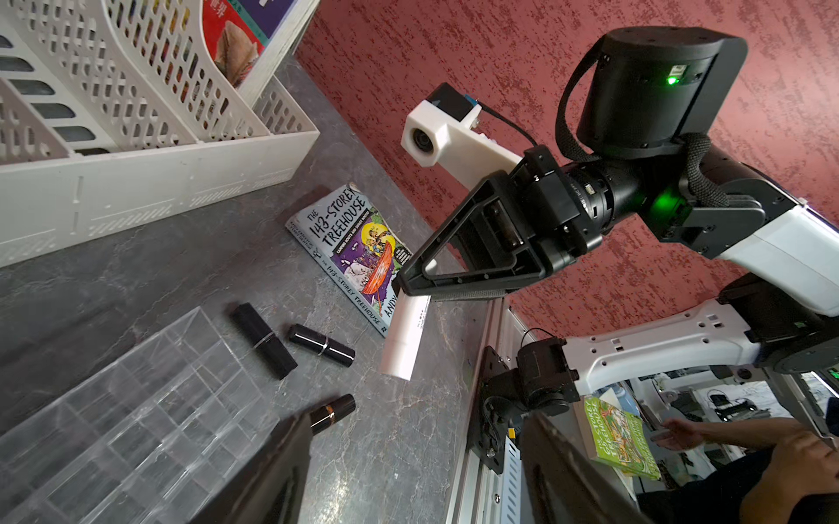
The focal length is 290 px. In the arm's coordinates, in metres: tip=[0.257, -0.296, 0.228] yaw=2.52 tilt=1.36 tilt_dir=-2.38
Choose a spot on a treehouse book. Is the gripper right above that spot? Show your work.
Treehouse book: pixel (358, 245)
Where the gripper would land: (205, 517)
Gap right in the image ≈ 0.056 m
Gap up in the image ≈ 0.290 m
Image right, in the arm's axes = (cos(yaw), sin(yaw)) = (cos(2.52), sin(2.52)) = (-0.813, 0.582)
Image up, in the arm's axes = (-sin(yaw), cos(yaw)) = (-0.582, -0.813)
Move = gap right · image right + gap up · image up = 0.056 · (-0.813, 0.582) + 0.290 · (-0.582, -0.813) = (-0.214, -0.203) m
Target = tip + move = (0.257, -0.296) + (-0.214, -0.203) = (0.043, -0.499) m
Length of the move = √((-0.214)² + (-0.203)²) = 0.295 m
Lined up (within 0.02 m)? 0.295 ≥ 0.02, so no
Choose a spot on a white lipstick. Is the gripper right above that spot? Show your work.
White lipstick: pixel (406, 336)
Where the gripper would land: (205, 517)
Gap right in the image ≈ 0.021 m
Gap up in the image ≈ 0.056 m
Image right, in the arm's axes = (cos(yaw), sin(yaw)) = (cos(2.52), sin(2.52)) = (-0.813, 0.582)
Image up, in the arm's axes = (-sin(yaw), cos(yaw)) = (-0.582, -0.813)
Move = gap right · image right + gap up · image up = 0.021 · (-0.813, 0.582) + 0.056 · (-0.582, -0.813) = (-0.050, -0.033) m
Target = tip + move = (0.257, -0.296) + (-0.050, -0.033) = (0.207, -0.329) m
Length of the move = √((-0.050)² + (-0.033)²) = 0.060 m
Lined up (within 0.02 m)? 0.060 ≥ 0.02, so no
